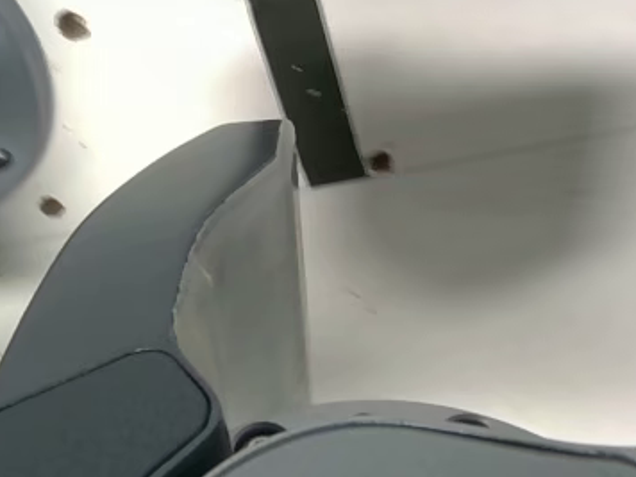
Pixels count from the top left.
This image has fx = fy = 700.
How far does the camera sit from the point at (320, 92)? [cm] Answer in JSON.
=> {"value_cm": 21.0}
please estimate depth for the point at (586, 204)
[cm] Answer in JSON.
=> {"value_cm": 23.5}
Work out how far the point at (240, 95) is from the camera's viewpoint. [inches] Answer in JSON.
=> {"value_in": 8.3}
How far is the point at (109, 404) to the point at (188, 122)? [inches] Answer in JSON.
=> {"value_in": 6.2}
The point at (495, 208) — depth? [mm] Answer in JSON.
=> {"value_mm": 237}
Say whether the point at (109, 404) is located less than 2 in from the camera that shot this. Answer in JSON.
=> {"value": false}
